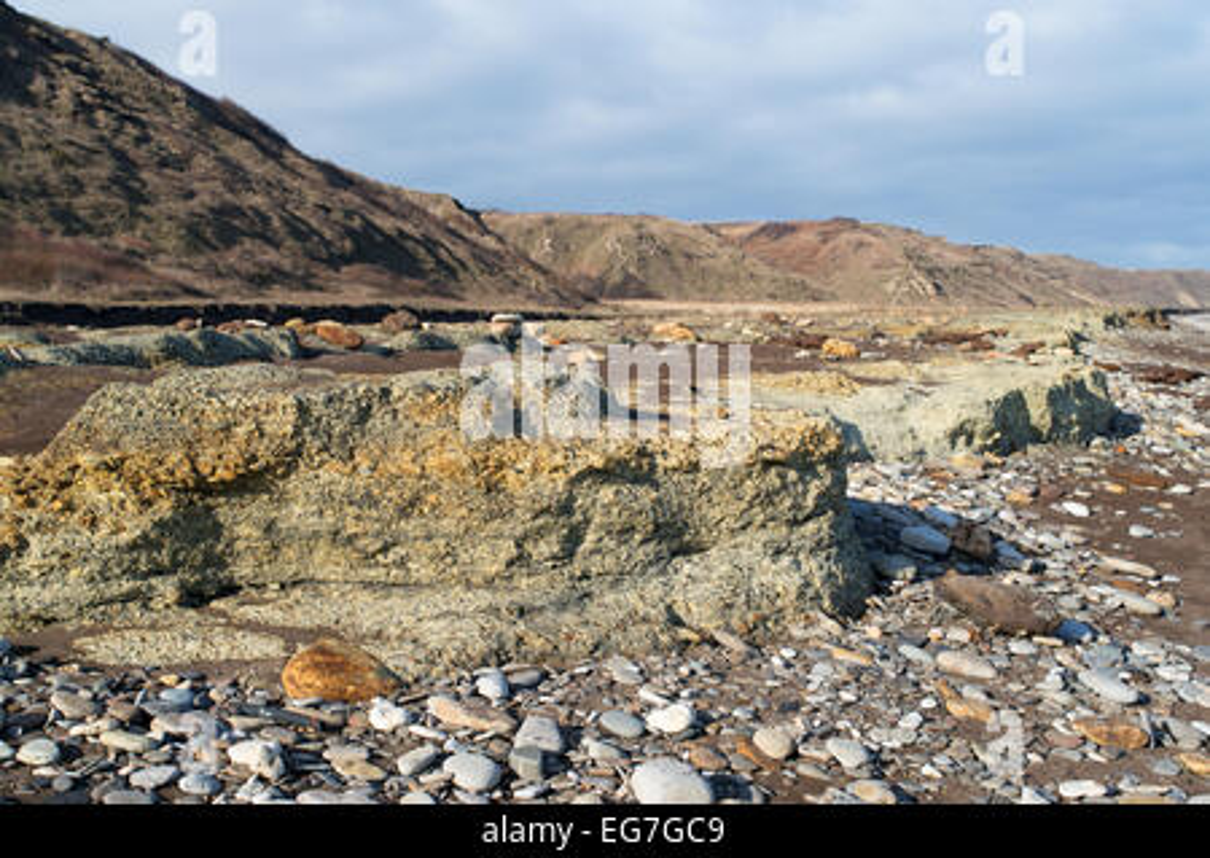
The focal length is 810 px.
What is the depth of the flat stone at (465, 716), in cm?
332.5
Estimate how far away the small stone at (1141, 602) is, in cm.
525.8
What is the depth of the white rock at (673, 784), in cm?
289.8
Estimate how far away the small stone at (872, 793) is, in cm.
301.4
